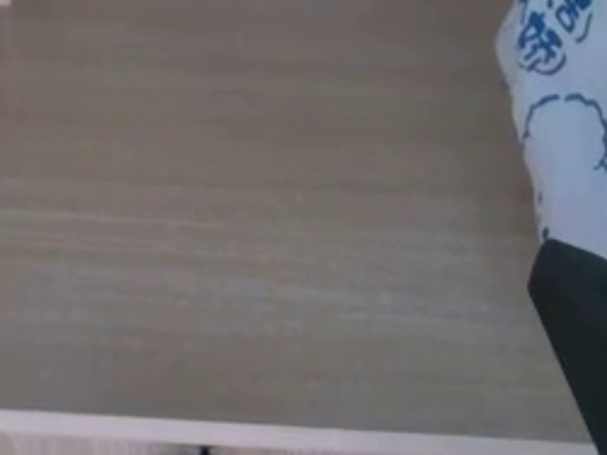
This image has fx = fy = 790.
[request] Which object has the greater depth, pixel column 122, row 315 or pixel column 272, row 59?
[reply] Pixel column 272, row 59 sits farther back.
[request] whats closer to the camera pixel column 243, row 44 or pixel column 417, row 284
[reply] Pixel column 417, row 284 is nearer.
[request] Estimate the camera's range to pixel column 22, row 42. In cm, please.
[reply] Depth: 56.1 centimeters.
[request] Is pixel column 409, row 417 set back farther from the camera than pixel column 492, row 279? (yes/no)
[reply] No.
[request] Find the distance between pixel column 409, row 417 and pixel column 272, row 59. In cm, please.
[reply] It's about 28.6 centimeters.
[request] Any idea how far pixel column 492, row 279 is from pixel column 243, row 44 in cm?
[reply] Around 24.6 centimeters, point to point.
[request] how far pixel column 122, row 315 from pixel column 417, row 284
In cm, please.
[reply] That's roughly 17.2 centimeters.
